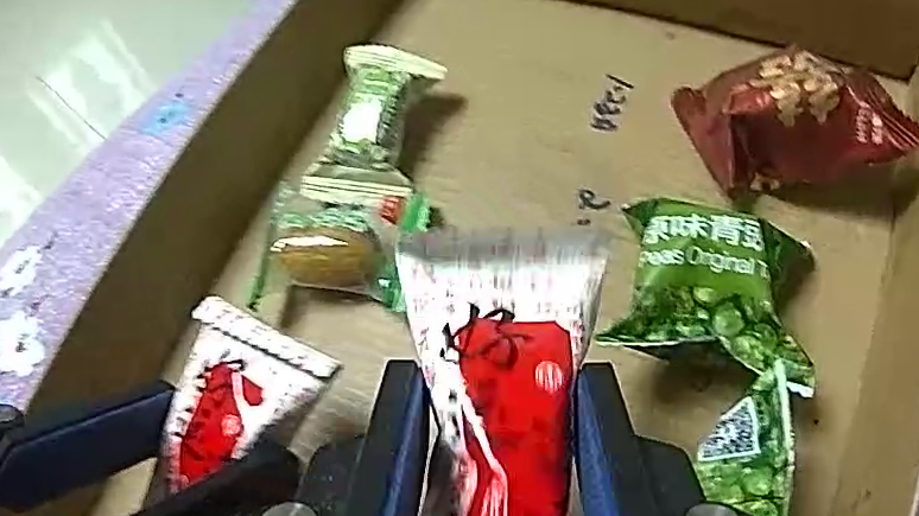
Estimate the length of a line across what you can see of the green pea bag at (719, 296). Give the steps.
Actual size ≈ 3.2 cm
Edge pixels: (706, 345), (742, 212)
Apparent size = √((742 - 706)² + (345 - 212)²) = 138 px
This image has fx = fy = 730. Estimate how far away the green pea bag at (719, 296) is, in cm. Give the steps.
Distance from the camera = focal length · actual size / apparent size = 730 · 3.2 / 138 = 16.9 cm
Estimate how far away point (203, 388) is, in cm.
15.3
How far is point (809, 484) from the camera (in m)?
0.155
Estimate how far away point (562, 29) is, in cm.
25.1
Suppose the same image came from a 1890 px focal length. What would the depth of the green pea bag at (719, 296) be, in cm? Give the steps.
Distance from the camera = focal length · actual size / apparent size = 1890 · 3.2 / 138 = 43.8 cm
